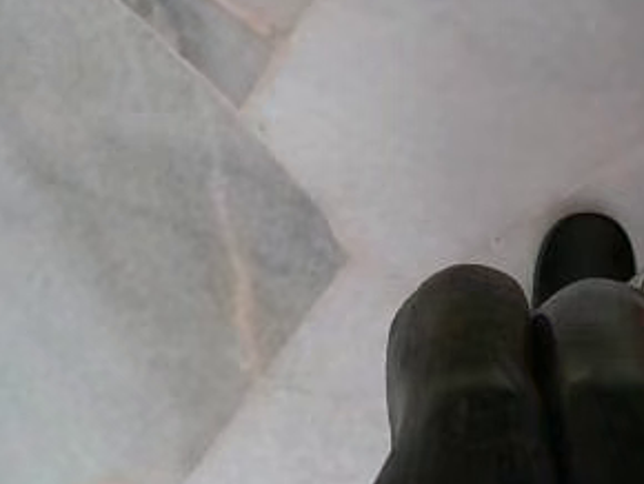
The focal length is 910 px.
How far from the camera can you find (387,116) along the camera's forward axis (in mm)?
644

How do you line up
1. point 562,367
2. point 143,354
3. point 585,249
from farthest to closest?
point 143,354 → point 585,249 → point 562,367

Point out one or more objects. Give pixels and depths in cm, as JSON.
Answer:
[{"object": "marble floor", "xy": [9, 203], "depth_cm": 70.0}]

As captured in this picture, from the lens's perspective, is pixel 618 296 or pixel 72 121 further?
pixel 72 121

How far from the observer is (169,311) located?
674 mm

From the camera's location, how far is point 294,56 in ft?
2.157

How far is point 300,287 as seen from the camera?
2.149 feet

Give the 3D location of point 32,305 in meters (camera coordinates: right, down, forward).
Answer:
(-0.207, 0.047, 0.695)

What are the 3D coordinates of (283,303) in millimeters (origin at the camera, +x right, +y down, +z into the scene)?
(-26, 44, 657)

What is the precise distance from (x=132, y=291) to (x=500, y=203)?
10.73 inches

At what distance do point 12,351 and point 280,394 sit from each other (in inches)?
7.91

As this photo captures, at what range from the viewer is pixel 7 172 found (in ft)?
2.297

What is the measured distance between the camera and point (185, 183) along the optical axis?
673 millimetres

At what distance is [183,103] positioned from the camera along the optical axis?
674 millimetres

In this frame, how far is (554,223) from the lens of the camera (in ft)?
2.035

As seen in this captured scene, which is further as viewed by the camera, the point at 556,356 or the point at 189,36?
the point at 189,36

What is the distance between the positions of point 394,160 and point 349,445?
8.07 inches

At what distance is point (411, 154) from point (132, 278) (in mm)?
221
